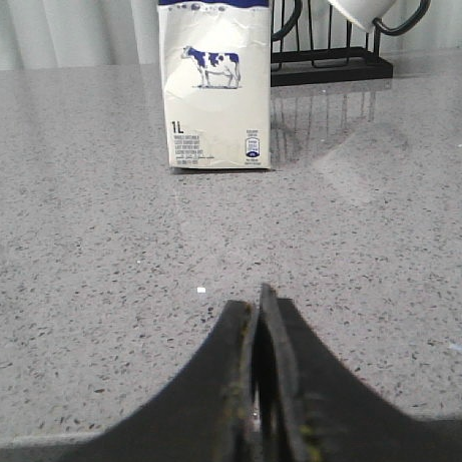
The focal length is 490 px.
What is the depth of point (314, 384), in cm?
7.8
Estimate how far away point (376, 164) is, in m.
0.361
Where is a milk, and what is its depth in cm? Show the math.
Pixel: (212, 42)
Edge pixels: (162, 84), (269, 84)
Apparent size = 269 - 162 = 107 px
Actual size ≈ 7.1 cm
Distance from the camera = focal length × actual size / apparent size = 490 × 7.1 / 107 = 32.5 cm
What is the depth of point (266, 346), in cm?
10.6
